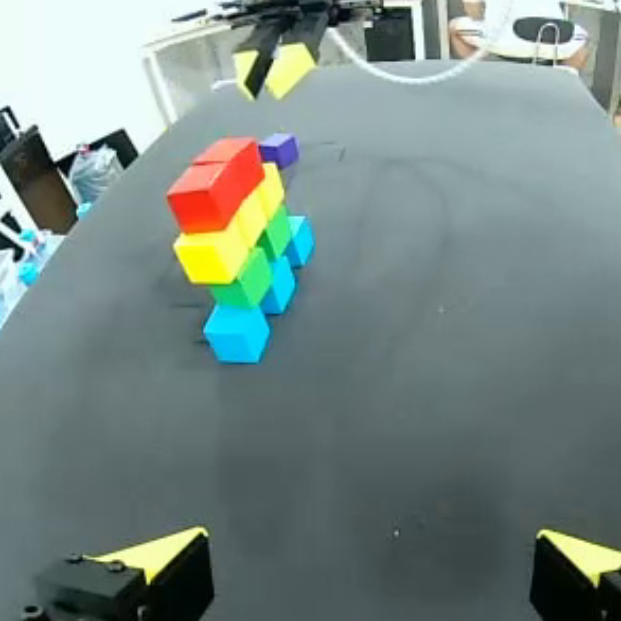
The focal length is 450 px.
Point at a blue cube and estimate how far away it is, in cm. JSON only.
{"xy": [234, 331], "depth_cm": 27.1}
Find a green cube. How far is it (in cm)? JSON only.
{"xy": [249, 289], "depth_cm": 26.8}
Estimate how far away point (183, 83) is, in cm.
254.4
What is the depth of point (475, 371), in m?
0.27
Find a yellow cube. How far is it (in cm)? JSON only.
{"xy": [272, 189], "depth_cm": 28.0}
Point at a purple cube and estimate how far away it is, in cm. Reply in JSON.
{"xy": [280, 147], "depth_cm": 42.9}
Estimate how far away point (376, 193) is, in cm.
39.6
